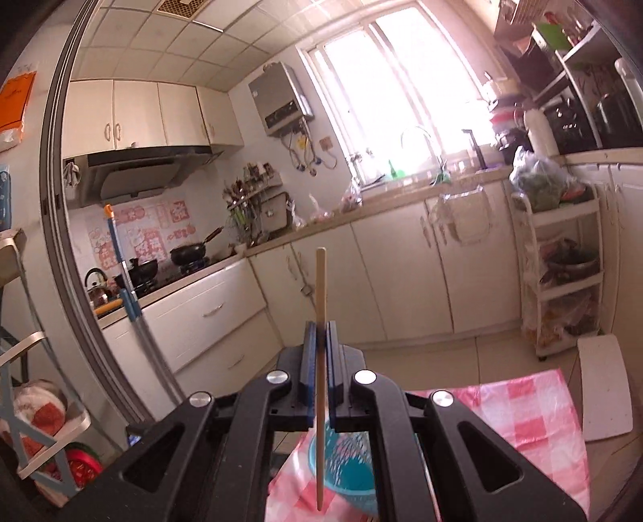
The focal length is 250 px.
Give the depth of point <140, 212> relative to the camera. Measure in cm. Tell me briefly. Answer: The estimated depth of point <140, 212> from the camera is 142.0 cm.
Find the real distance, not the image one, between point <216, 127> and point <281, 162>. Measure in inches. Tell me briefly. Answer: Straight-line distance, point <216, 127> to point <281, 162>: 25.3 in.
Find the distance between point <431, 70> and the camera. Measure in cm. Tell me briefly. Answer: The estimated depth of point <431, 70> from the camera is 115.9 cm.
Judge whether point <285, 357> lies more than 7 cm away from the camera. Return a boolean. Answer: true
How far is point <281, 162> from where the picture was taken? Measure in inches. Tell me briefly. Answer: Measured from the camera, point <281, 162> is 70.2 in away.
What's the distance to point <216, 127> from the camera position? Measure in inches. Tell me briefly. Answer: The z-distance from the camera to point <216, 127> is 64.3 in.
